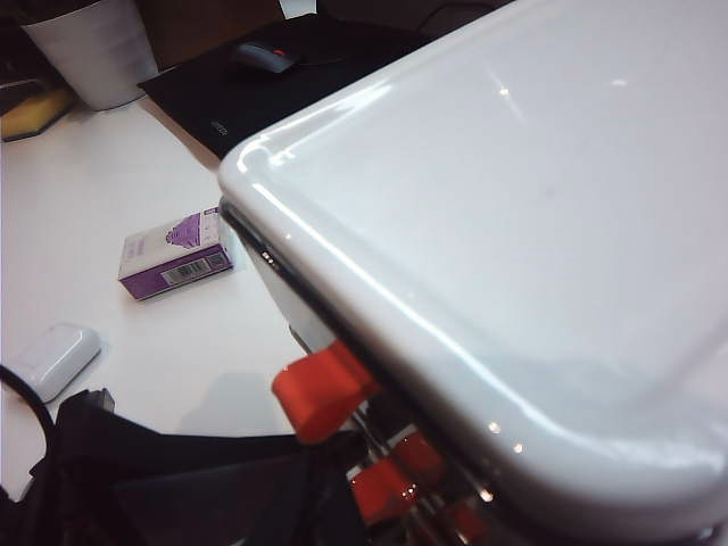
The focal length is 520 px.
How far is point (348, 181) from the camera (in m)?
0.12
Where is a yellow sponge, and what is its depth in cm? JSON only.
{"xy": [39, 110], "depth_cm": 79.8}
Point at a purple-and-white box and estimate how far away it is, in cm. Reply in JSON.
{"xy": [178, 253], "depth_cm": 36.5}
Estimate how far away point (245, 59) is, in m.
0.63
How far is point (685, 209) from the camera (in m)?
0.08
